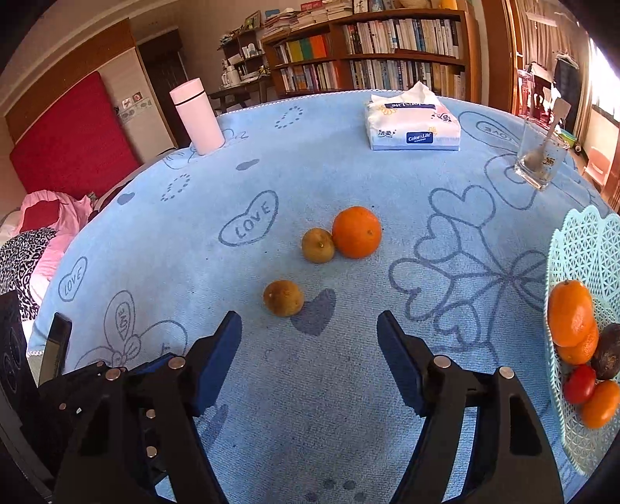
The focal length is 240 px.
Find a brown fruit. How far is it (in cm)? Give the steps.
Pixel: (284, 297)
Endpoints: (262, 298), (304, 298)
Apparent size = 304 − 262 = 42 px
Real size ≈ 2.9 cm
Distance from the camera = focal length × real size ÷ apparent size = 240 × 2.9 ÷ 42 = 16.6 cm
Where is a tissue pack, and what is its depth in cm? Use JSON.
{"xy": [413, 126], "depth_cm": 24.5}
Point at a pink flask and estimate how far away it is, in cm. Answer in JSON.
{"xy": [198, 116], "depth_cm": 36.6}
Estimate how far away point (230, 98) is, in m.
2.444
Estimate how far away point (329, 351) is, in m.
0.146
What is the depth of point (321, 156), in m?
0.296
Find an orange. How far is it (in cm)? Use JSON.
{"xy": [357, 232], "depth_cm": 16.9}
